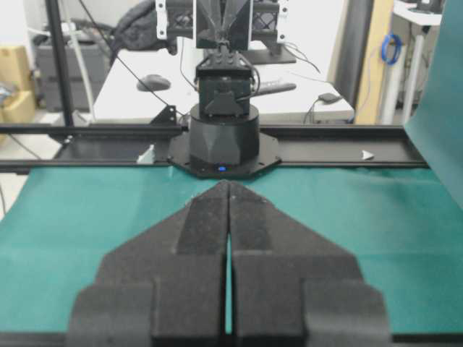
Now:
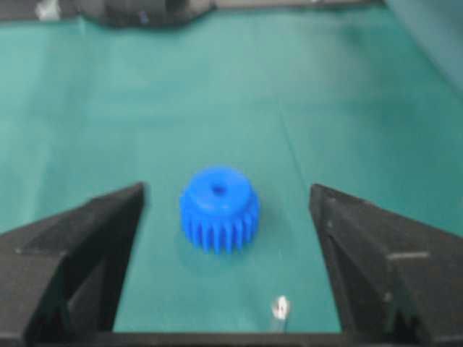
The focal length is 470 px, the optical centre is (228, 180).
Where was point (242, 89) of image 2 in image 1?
hidden
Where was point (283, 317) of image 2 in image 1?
out of view
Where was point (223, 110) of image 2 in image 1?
hidden
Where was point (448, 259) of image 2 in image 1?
on the gripper
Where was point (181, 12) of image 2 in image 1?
[252, 163]
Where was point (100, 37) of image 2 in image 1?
[184, 181]
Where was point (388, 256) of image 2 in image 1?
on the gripper
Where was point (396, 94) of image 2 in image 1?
[436, 245]
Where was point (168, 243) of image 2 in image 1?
out of view
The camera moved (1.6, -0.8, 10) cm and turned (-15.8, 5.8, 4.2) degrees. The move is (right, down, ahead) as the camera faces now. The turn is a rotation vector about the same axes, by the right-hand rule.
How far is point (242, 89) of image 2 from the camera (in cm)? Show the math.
Same point in image 1: hidden, so can't triangulate
Depth by eye ≈ 55.0 cm
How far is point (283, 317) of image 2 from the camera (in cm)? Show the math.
Same point in image 1: out of view, so can't triangulate
Depth by eye ≈ 29.7 cm
